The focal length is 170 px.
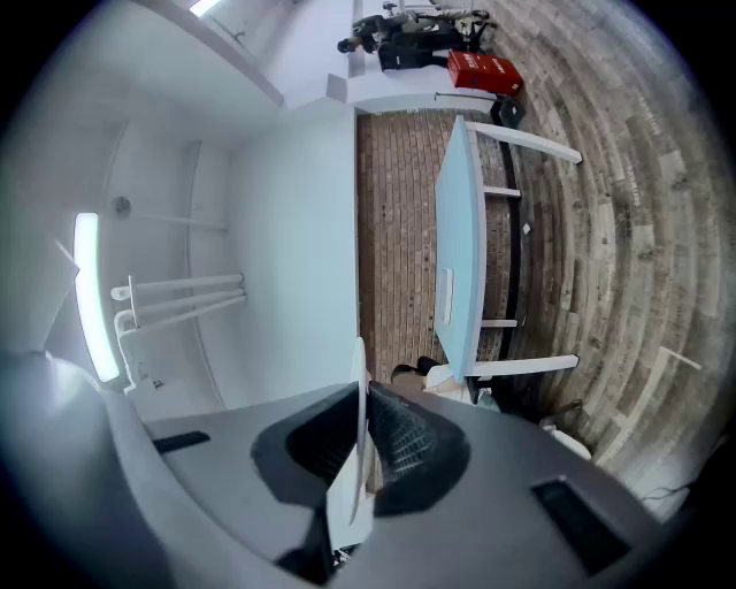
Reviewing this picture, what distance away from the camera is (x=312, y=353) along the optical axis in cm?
165.3

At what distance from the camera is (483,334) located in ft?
4.560

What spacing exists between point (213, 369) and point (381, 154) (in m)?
2.965

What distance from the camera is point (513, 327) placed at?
4.213ft

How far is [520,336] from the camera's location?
120.1cm

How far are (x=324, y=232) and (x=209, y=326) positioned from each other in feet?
5.599

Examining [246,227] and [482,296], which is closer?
[482,296]

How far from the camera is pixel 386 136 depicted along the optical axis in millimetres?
1277

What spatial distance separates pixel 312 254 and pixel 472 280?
4.213ft

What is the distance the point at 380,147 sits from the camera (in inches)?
51.72

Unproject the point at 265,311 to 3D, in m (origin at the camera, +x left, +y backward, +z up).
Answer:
(1.098, -1.694, -0.140)

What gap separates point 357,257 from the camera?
4.668 feet

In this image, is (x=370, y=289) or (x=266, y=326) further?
(x=266, y=326)

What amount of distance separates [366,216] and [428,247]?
60.6 cm

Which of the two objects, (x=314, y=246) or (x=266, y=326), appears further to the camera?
(x=266, y=326)

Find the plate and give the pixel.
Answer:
(362, 417)

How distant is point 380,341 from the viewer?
162.4 cm

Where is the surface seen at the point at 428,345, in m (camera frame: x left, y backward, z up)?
(-0.555, -1.525, -0.440)
